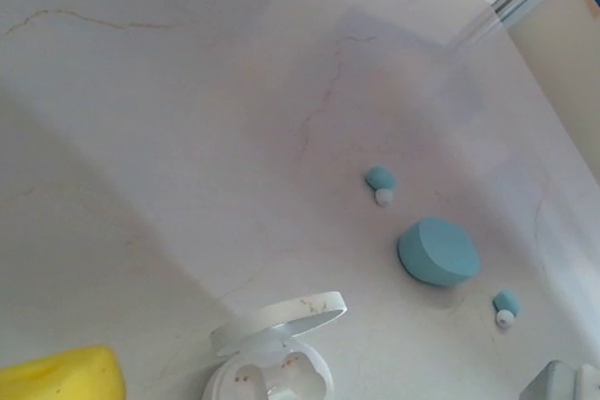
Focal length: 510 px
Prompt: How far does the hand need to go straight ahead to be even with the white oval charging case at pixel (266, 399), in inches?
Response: Estimated 2.9 in.

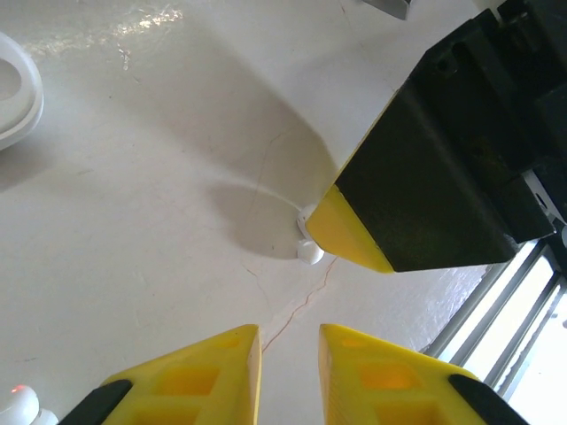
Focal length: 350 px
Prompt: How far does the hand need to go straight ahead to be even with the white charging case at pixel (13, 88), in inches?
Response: Estimated 1.7 in.

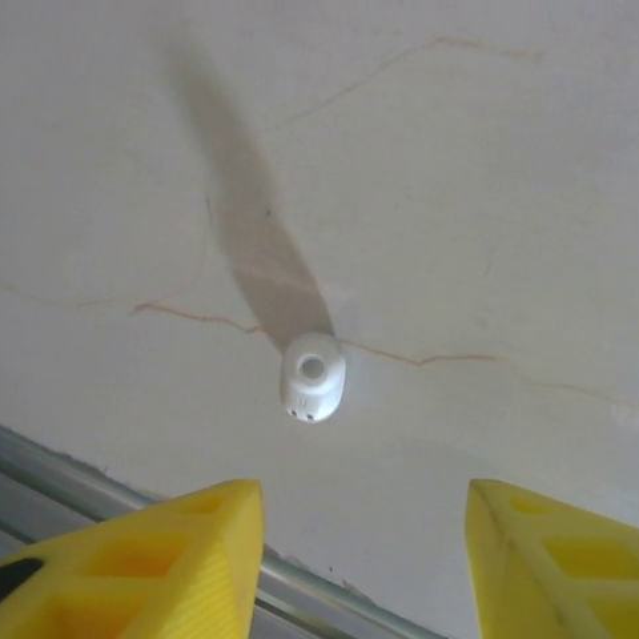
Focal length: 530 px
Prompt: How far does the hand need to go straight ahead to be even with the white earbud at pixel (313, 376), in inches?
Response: Estimated 1.3 in.

